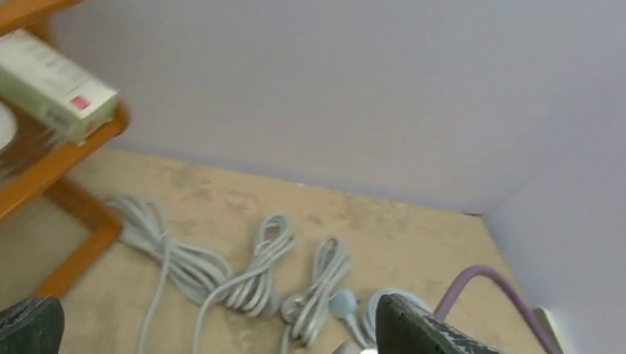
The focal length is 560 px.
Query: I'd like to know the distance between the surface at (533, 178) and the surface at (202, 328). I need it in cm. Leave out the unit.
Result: 70.6
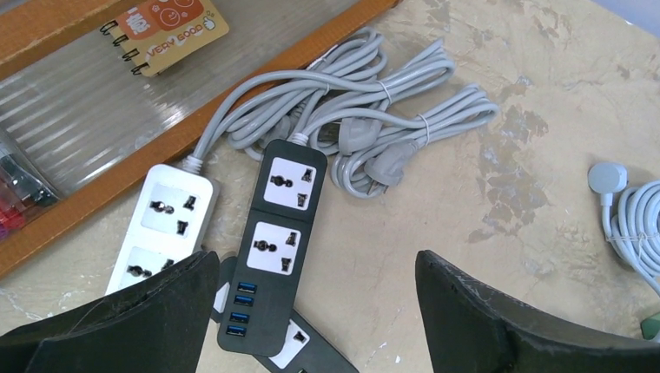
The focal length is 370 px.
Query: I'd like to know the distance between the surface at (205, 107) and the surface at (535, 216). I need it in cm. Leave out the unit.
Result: 36.6
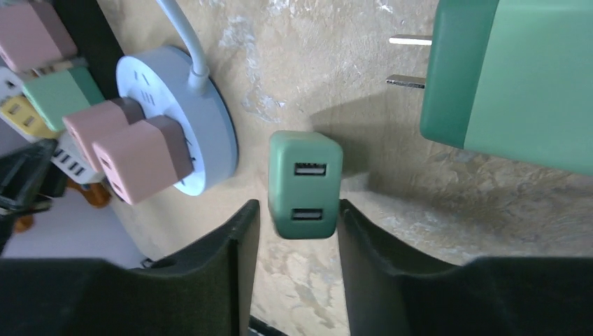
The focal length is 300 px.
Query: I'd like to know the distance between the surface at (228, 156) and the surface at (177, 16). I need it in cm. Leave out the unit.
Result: 9.4
